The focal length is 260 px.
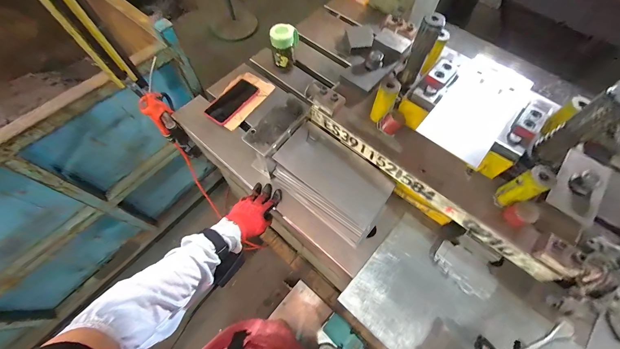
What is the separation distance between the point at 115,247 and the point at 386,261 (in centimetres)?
135.5

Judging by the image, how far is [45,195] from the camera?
903 mm

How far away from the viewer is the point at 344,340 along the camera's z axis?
1.149 m

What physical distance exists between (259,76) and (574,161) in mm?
869

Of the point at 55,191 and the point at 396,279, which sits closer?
the point at 396,279

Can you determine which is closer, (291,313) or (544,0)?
(544,0)

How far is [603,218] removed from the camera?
71.5cm

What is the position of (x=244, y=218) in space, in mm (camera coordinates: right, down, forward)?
(-134, 91, 537)

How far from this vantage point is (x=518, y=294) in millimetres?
580

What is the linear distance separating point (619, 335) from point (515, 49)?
5.581 feet

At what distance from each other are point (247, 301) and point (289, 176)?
3.296ft

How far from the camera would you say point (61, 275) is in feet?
3.729

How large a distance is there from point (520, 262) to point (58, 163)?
1323 millimetres

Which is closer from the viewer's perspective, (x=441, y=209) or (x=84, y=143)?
(x=441, y=209)

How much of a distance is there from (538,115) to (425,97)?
204mm

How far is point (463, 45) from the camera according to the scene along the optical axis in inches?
46.83

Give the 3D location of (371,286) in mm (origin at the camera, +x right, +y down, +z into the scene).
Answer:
(134, 243, 571)

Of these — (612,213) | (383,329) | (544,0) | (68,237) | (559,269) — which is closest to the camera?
(544,0)

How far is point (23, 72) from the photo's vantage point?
1.575 m

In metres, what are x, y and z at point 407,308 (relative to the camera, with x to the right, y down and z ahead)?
(0.205, 0.280, 0.549)

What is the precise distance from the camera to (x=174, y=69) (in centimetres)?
101.6

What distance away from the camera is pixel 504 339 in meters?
0.515

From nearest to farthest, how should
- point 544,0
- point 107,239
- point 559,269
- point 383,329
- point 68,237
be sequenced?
point 544,0 → point 559,269 → point 383,329 → point 68,237 → point 107,239
